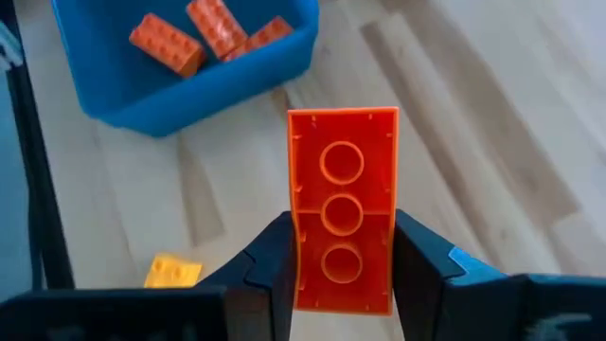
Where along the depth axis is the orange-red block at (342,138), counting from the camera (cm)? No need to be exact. 9 cm
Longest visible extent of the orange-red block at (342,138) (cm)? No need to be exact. 6 cm
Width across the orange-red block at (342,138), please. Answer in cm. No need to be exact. 3 cm
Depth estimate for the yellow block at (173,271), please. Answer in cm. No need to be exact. 23 cm
